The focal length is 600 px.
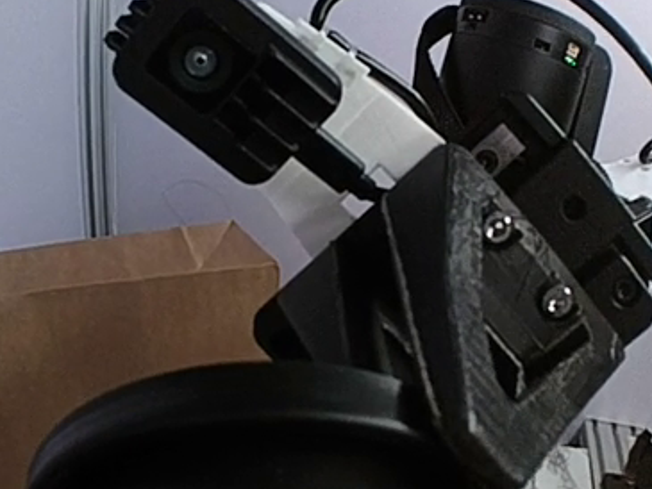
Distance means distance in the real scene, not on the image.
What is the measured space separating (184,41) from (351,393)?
98mm

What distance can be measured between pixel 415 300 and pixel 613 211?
79mm

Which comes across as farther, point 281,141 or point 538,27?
point 538,27

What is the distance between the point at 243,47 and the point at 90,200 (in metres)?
0.756

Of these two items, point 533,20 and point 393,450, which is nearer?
point 393,450

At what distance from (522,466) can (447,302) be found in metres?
0.028

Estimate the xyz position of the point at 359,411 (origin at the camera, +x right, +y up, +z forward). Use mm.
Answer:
(4, -21, 74)

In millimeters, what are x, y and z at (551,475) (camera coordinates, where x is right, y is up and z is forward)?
(271, -269, 646)

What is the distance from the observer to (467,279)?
3.98 inches

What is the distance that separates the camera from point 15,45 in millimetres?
626

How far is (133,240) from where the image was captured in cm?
54.5

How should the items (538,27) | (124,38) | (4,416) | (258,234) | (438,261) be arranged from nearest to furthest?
(438,261) → (124,38) → (538,27) → (4,416) → (258,234)

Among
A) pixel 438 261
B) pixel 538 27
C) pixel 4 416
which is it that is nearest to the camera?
pixel 438 261

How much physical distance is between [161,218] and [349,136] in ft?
2.353

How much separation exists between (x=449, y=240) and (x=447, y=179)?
0.066 ft

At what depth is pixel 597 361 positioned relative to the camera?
11.9 centimetres

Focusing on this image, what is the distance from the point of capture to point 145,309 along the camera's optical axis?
1.546ft

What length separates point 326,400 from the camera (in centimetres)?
7.4

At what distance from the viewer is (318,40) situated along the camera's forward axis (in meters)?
0.152

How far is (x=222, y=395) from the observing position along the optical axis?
0.073 metres

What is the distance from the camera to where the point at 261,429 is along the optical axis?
0.072 metres

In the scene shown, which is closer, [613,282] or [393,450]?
[393,450]

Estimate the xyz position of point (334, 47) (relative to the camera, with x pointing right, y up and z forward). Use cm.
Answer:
(0.3, 5.3, 15.6)
